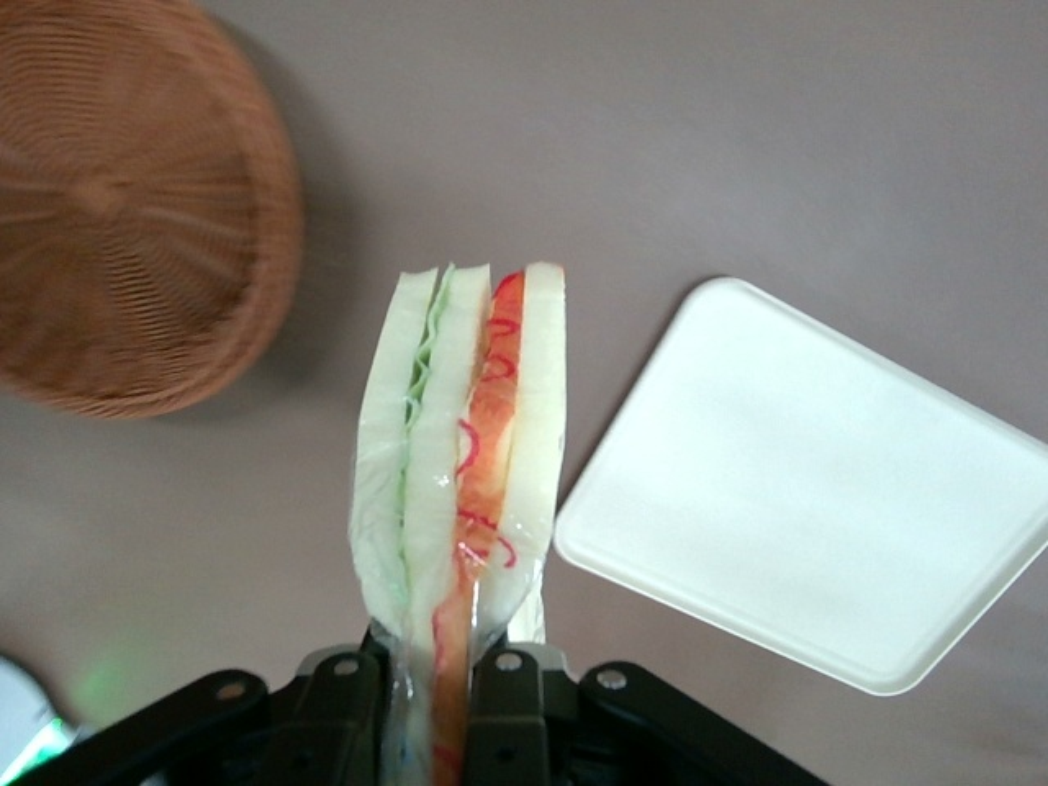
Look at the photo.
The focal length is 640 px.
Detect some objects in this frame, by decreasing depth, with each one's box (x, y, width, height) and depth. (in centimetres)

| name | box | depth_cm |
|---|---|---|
| white plastic tray | [555, 278, 493, 416] | 51.1 |
| brown wicker basket | [0, 0, 303, 418] | 42.7 |

